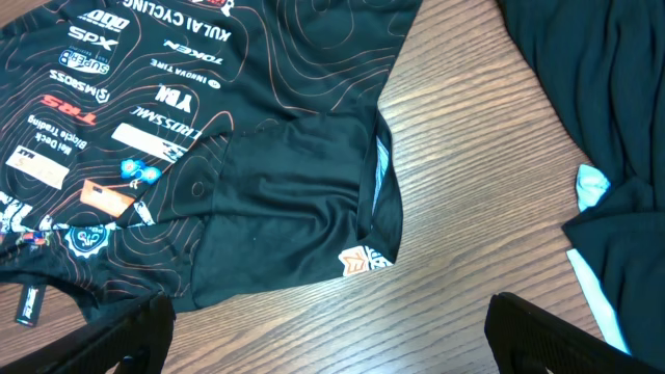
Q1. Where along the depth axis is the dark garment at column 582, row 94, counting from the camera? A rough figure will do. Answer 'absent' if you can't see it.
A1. roughly 12 inches

